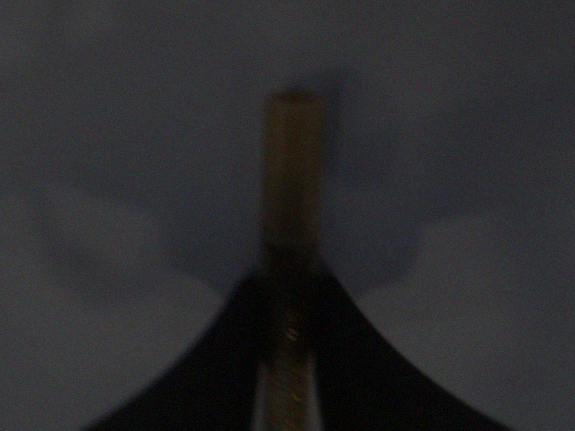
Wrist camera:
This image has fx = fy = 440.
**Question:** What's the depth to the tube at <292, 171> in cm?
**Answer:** 9.3 centimetres

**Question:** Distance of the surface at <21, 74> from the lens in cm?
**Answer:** 9.6 centimetres

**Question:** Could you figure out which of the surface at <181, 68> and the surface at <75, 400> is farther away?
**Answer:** The surface at <75, 400>

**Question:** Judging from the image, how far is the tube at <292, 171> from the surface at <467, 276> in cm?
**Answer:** 5.5 centimetres

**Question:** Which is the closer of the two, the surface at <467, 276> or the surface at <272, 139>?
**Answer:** The surface at <272, 139>

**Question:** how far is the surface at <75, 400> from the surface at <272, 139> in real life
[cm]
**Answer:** 11.9 centimetres

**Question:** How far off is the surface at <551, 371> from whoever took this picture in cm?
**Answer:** 12.7 centimetres

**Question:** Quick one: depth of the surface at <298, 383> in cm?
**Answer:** 11.4 centimetres

